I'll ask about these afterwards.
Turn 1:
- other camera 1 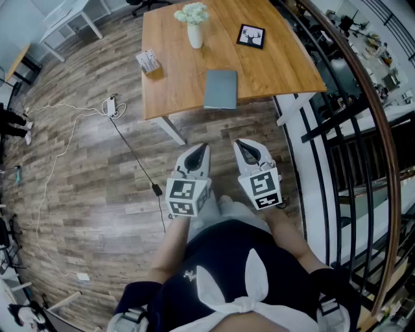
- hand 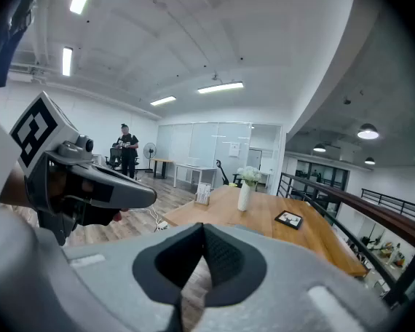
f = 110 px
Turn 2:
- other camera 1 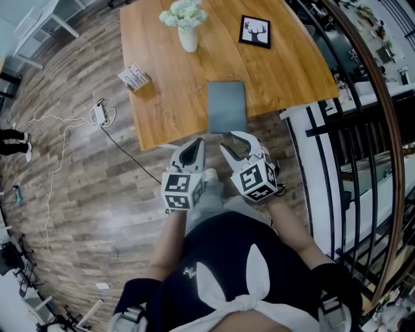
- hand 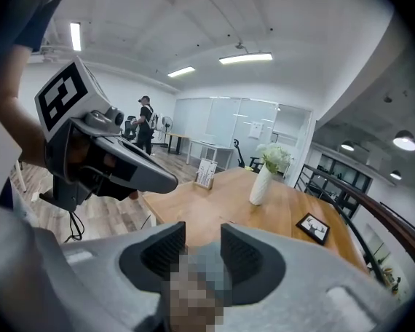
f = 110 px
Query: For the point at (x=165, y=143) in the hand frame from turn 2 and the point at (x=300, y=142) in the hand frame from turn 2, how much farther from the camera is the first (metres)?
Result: 2.24 m
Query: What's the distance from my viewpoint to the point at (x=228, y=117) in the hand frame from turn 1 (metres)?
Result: 3.67 m
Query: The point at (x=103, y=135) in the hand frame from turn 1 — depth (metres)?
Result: 3.23 m
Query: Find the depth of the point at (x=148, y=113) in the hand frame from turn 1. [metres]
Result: 4.46 m
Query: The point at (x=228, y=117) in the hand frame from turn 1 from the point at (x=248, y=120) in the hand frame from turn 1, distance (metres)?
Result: 0.69 m
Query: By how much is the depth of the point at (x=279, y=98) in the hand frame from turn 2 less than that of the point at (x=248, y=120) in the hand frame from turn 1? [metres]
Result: 0.84 m
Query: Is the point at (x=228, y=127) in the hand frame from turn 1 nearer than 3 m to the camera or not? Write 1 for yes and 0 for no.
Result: 0
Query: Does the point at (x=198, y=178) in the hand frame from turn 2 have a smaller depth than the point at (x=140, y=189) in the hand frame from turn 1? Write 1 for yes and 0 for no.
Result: 0
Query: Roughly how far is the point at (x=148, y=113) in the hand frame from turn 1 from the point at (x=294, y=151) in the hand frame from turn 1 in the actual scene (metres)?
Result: 7.32 m
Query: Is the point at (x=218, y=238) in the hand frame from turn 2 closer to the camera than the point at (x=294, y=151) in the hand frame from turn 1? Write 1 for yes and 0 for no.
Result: 1
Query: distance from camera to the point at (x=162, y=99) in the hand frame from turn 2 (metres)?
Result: 4.46 m
